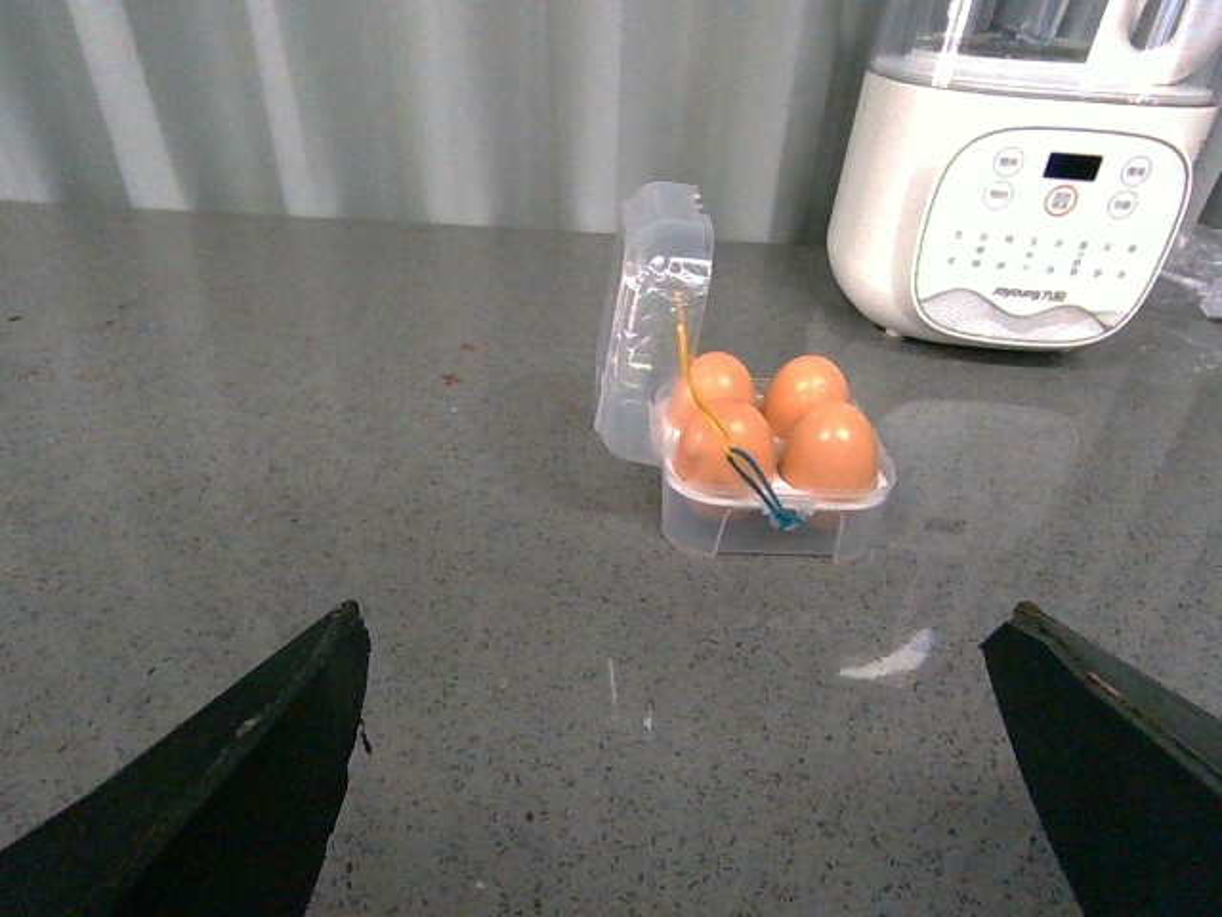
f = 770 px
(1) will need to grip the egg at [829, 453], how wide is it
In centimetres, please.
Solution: 3.9 centimetres.
